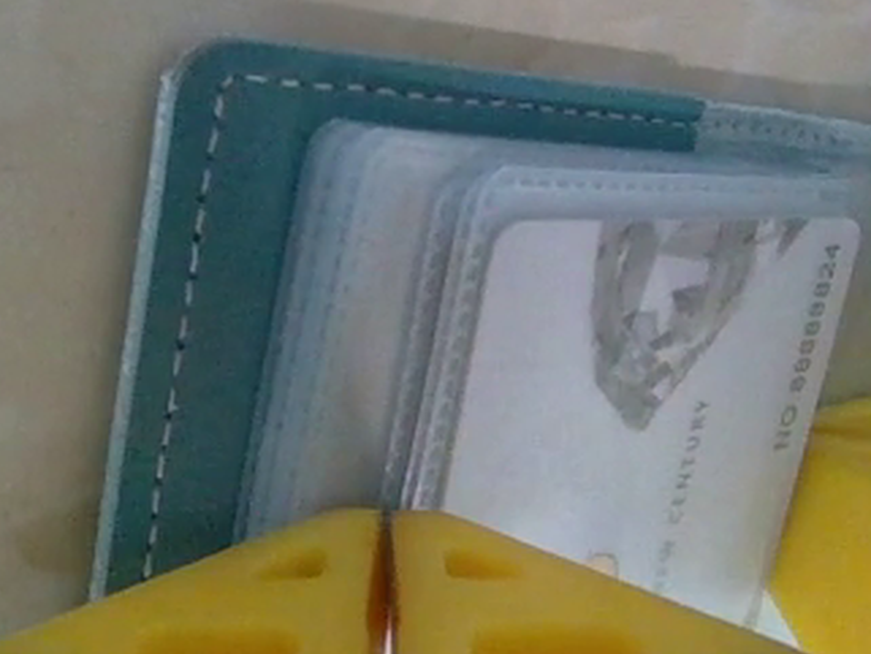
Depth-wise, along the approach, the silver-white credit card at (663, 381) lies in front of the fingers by 1.5 cm.
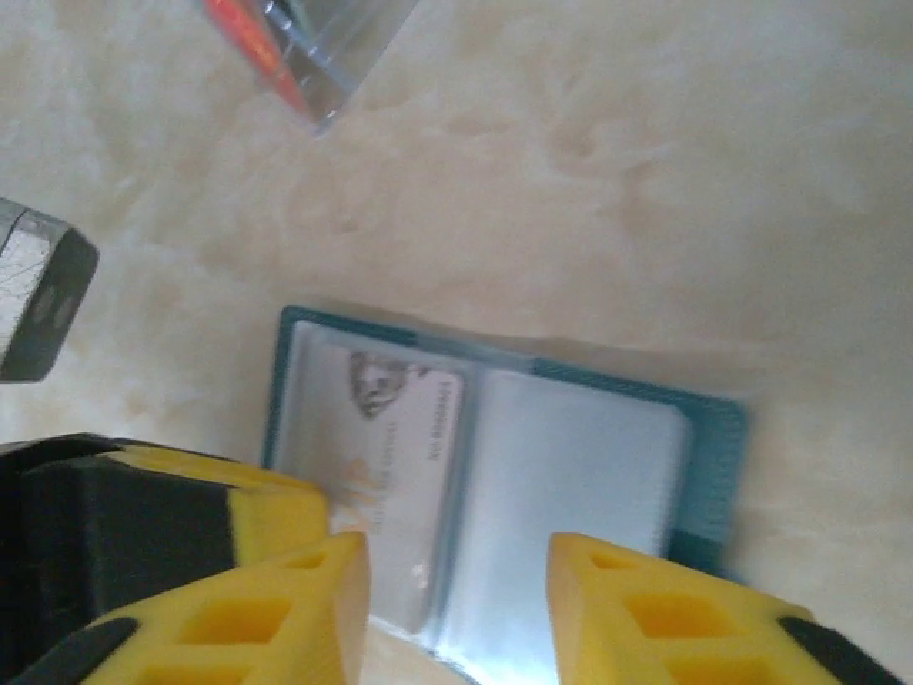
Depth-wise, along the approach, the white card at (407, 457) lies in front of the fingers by 7.8 cm.
